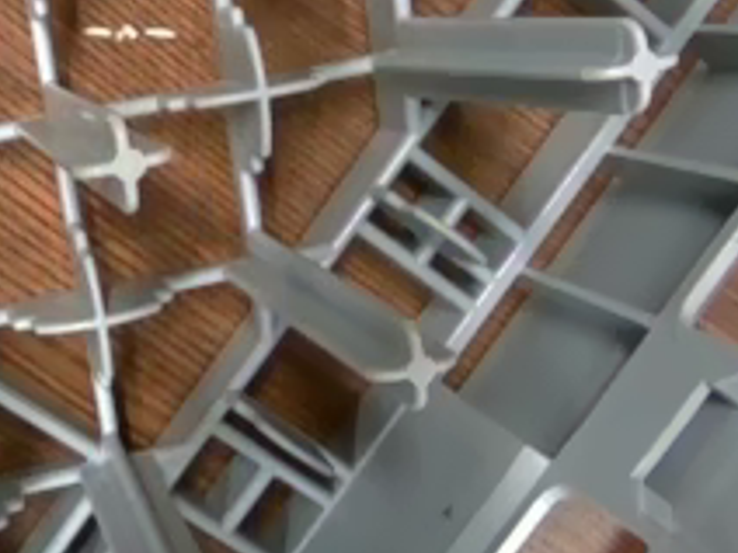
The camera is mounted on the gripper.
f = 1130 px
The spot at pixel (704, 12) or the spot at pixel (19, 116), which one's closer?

The spot at pixel (19, 116) is closer to the camera.

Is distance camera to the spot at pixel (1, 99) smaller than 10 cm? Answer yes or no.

No.

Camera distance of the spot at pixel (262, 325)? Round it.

Maybe 24 cm.

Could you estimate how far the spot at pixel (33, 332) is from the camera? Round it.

Maybe 23 cm.

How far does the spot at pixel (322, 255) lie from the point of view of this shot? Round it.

That's 24 cm.

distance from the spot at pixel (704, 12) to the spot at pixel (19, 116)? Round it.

15 cm or so.

